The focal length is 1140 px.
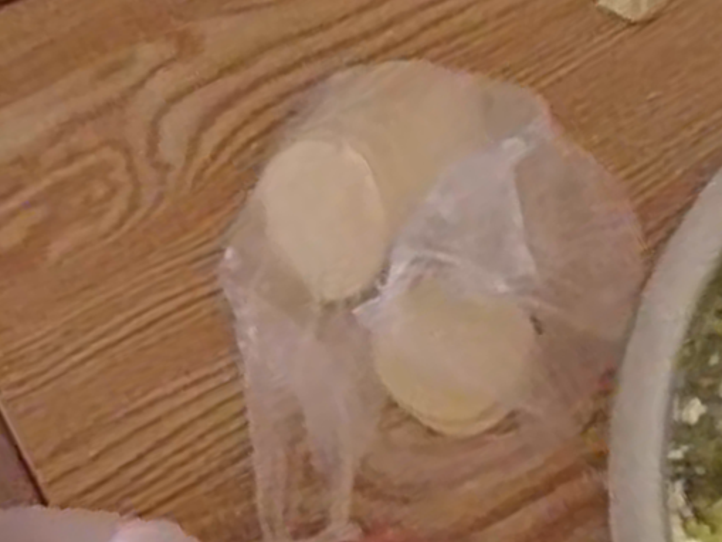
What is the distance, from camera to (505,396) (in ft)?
1.397

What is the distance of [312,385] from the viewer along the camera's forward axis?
41.5cm

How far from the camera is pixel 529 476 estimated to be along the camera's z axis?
427mm

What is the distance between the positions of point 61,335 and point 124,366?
0.095 ft

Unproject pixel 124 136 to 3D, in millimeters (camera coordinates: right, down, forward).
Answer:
(-101, -58, 496)

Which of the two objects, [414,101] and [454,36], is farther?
[454,36]

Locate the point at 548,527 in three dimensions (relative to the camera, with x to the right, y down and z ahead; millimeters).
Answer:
(70, 95, 420)

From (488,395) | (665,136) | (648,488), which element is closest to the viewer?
(648,488)

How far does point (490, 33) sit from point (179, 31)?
0.462 feet

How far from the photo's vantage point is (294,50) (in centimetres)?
51.0

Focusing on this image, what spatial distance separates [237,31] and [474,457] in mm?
223

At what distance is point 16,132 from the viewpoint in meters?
0.496

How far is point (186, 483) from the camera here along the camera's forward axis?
0.434m

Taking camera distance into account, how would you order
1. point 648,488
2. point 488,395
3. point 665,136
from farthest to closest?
point 665,136
point 488,395
point 648,488

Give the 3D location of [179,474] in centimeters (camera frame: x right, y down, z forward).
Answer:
(-6.8, 7.6, 43.5)

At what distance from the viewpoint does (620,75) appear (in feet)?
1.659

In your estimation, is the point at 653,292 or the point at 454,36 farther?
the point at 454,36

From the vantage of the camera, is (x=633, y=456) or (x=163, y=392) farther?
(x=163, y=392)

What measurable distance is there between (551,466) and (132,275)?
0.604ft

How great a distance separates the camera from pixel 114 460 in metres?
0.440

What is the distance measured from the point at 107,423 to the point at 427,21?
8.92 inches

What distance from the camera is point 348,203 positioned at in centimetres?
43.0

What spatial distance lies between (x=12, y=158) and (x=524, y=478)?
0.828ft
